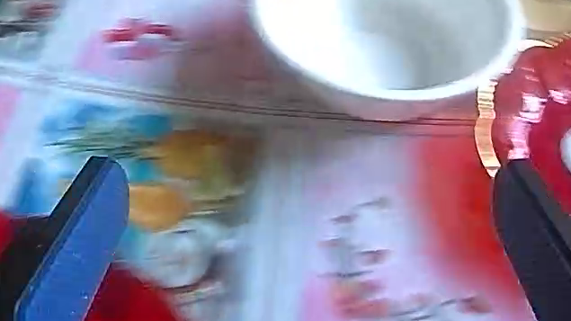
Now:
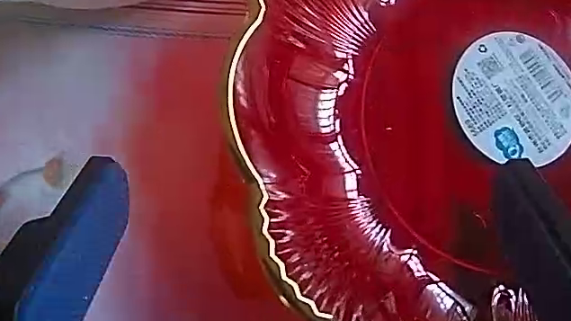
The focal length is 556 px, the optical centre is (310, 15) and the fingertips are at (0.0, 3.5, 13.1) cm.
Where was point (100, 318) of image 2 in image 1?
[414, 270]
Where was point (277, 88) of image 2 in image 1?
[500, 150]
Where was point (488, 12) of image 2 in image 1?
out of view
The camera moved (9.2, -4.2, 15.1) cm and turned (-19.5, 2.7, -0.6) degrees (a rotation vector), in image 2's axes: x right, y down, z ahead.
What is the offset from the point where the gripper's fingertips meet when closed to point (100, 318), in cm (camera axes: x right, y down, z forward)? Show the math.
Match in image 1: (414, 270)
Lens distortion: too large to triangulate
Depth by eye ≈ 11.7 cm
Right of the camera ≈ -5.3 cm
Down from the camera ≈ 7.6 cm
From the fingertips = (right, down, depth) - fingertips = (-5.3, 7.6, 11.7) - (0.0, 3.5, 13.1) = (-5.3, 4.1, -1.4) cm
Would the fingertips close on that exact spot? no
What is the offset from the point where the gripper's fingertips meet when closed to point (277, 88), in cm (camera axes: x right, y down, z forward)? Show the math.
Match in image 1: (500, 150)
Lens distortion: too large to triangulate
Depth by eye ≈ 12.9 cm
Right of the camera = (x - centre x) * depth / focal length = (277 - 310) * 12.9 / 556 = -0.8 cm
Down from the camera = (y - centre y) * depth / focal length = (88 - 15) * 12.9 / 556 = 1.7 cm
From the fingertips = (right, down, depth) - fingertips = (-0.8, 1.7, 12.9) - (0.0, 3.5, 13.1) = (-0.8, -1.8, -0.2) cm
Would the fingertips close on that exact spot? maybe
